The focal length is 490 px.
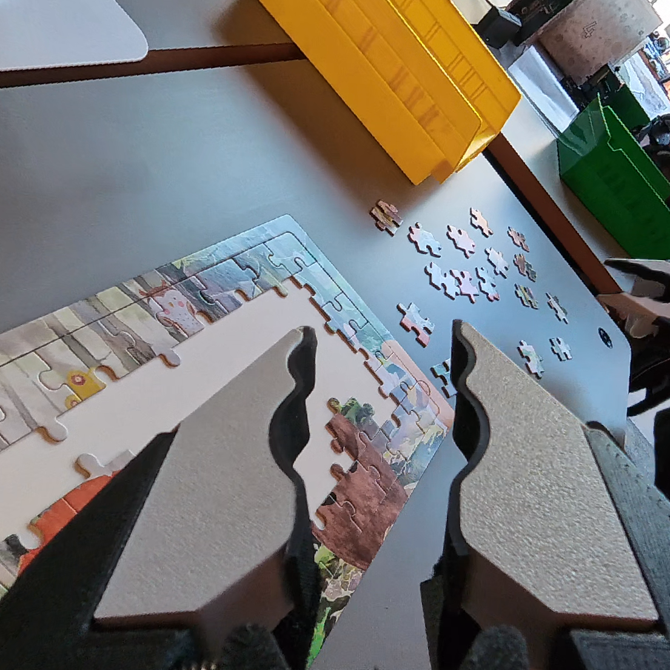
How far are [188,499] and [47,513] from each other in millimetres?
171

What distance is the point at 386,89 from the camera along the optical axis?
521mm

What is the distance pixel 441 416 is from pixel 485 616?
331 millimetres

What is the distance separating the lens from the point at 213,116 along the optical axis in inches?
16.25

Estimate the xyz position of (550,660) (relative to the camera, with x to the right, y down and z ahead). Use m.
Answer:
(0.029, 0.043, 0.058)

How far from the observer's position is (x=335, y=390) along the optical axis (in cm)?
33.8

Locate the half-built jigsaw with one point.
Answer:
(131, 333)

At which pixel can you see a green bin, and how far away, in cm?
[616,181], 84.6 cm

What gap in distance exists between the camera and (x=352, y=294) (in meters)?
0.40

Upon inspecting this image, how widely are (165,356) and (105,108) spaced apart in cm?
18.2

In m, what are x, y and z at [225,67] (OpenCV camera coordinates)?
(-0.096, -0.246, 0.494)

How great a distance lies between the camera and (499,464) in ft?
0.27

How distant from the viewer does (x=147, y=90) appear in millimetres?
382

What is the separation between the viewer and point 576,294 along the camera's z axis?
0.71 meters

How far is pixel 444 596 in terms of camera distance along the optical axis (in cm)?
29.1
